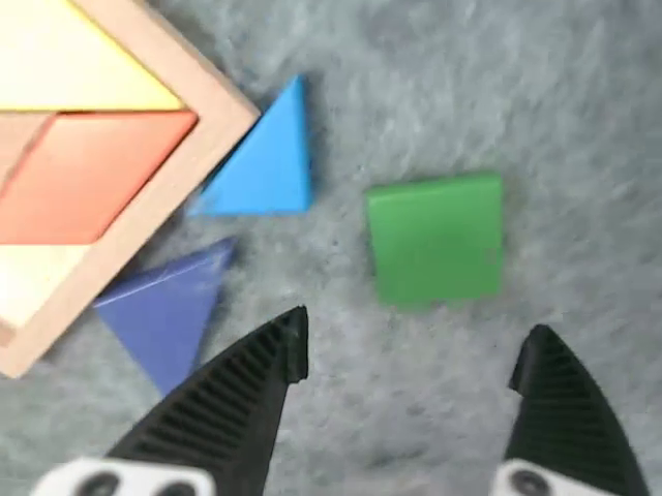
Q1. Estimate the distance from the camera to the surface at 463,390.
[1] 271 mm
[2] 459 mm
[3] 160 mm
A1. [3]

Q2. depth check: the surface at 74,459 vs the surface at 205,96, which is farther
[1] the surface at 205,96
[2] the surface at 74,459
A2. [2]

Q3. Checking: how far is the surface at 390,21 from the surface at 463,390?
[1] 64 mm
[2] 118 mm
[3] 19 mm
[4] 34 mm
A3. [2]

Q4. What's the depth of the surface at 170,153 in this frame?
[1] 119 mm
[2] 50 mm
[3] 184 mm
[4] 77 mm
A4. [1]

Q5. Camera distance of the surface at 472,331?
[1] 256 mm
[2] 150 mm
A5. [2]

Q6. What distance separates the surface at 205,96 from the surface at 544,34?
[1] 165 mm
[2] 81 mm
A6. [2]

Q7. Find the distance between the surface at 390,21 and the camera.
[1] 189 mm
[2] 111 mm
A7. [2]

